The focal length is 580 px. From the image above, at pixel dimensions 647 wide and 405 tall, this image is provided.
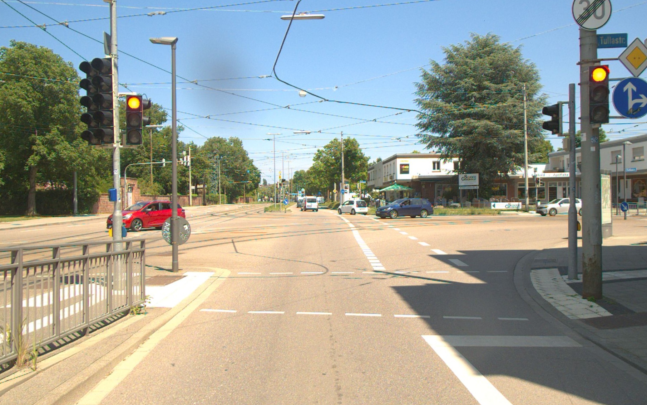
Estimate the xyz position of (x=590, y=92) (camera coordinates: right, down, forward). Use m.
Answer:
(3.97, -1.55, 8.54)

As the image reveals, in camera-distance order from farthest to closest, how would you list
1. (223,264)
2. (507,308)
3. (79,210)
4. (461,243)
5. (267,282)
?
1. (79,210)
2. (461,243)
3. (223,264)
4. (267,282)
5. (507,308)

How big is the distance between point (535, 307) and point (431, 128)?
200ft

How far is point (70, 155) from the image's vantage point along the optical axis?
157ft

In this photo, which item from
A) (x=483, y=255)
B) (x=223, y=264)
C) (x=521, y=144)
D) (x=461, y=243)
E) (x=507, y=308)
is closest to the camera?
(x=507, y=308)

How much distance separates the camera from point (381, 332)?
6.77 metres

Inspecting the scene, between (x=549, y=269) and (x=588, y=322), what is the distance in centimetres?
487

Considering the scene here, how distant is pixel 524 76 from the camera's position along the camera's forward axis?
63027 millimetres

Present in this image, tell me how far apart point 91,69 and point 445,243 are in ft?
42.8

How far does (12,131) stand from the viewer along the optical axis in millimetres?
46806

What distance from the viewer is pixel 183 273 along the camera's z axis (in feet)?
39.2

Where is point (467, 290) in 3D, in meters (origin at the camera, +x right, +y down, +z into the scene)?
(2.45, 1.42, 9.80)

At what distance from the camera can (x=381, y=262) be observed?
13.8m

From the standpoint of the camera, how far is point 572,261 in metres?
10.8

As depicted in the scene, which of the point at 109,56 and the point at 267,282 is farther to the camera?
the point at 267,282

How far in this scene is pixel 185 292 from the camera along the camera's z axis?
9.55m

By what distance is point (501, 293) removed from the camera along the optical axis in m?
9.58

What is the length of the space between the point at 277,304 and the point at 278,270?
151 inches

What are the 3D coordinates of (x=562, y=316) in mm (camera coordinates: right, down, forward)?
(3214, 1462, 7738)

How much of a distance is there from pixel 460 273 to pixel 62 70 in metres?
46.8

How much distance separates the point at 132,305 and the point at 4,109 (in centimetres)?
4500

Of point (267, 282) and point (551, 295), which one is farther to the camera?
point (267, 282)

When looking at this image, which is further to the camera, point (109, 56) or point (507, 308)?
point (109, 56)
